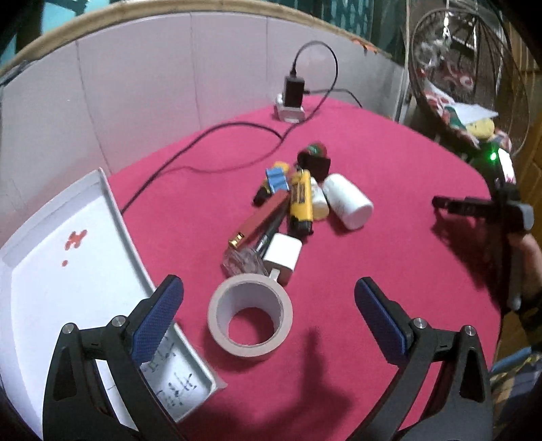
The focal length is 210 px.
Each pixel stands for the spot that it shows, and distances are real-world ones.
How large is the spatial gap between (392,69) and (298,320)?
6.482 feet

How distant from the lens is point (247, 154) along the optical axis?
0.309 metres

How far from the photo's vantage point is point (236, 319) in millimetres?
149

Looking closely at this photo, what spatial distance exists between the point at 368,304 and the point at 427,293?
0.434ft

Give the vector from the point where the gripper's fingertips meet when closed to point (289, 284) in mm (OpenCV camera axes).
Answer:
(18, 17, 41)

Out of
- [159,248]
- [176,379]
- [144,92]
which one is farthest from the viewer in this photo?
[144,92]

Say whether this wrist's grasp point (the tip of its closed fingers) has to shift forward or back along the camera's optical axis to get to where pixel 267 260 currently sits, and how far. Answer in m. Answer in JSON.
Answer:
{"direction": "forward", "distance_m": 0.025}

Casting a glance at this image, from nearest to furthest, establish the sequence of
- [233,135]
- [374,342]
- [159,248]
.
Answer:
[374,342] < [159,248] < [233,135]

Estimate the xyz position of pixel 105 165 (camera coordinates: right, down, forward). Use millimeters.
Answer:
(-269, -94, 259)

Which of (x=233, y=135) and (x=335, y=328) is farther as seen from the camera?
(x=233, y=135)

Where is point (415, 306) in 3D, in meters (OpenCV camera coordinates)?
(0.140, 0.080, 0.152)

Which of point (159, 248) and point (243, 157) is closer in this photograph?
point (159, 248)

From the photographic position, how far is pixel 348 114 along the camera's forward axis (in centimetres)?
47.6

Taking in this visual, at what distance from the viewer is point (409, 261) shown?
186mm

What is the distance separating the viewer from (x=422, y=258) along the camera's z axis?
7.38 inches

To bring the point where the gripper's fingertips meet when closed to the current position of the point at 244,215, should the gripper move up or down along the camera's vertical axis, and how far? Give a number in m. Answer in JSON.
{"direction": "up", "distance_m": 0.043}

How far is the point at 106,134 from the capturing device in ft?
0.769

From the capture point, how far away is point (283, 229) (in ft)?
0.695

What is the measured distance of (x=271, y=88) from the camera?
0.447 meters

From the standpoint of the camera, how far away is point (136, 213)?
22.0cm

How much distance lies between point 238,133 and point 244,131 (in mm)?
14

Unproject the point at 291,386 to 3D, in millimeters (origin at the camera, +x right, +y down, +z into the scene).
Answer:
(16, 115, 114)

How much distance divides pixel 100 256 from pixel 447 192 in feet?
1.714

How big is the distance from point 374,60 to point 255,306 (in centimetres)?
134.7

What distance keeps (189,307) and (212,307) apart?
54mm

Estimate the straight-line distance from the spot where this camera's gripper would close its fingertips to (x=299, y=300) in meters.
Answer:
0.050

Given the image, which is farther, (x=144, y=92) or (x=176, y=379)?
(x=144, y=92)
